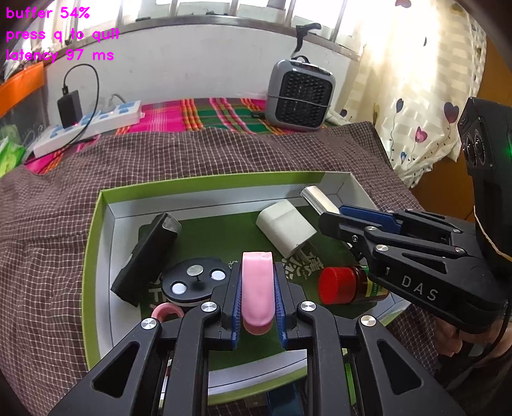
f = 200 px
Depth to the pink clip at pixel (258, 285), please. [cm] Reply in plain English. The pink clip at pixel (258, 285) has a depth from the camera of 10.1 centimeters.
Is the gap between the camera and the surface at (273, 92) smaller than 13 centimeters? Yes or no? No.
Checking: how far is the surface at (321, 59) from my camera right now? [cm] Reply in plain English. The depth at the surface at (321, 59) is 38.3 centimeters.
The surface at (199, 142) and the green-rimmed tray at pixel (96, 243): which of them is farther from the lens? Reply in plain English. Of the surface at (199, 142) and the green-rimmed tray at pixel (96, 243), the one farther from the camera is the surface at (199, 142).
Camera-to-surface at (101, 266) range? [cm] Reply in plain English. The surface at (101, 266) lies at roughly 10.4 centimeters from the camera.
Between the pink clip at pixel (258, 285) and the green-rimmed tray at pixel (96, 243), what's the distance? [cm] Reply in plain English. The real-world distance between the pink clip at pixel (258, 285) and the green-rimmed tray at pixel (96, 243) is approximately 11.2 centimeters.
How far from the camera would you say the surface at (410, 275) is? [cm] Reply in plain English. The camera sees the surface at (410, 275) at a depth of 6.7 centimeters.
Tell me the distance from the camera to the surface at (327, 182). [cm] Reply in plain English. The distance from the camera to the surface at (327, 182) is 19.4 centimeters.
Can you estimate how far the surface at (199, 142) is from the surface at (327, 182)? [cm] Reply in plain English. The segment joining the surface at (327, 182) and the surface at (199, 142) has a length of 16.0 centimeters.
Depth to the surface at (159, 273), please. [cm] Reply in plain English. Measured from the camera, the surface at (159, 273) is 11.8 centimeters away.
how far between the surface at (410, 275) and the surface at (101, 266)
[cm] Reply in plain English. The 3D distance between the surface at (410, 275) and the surface at (101, 266) comes to 18.3 centimeters.
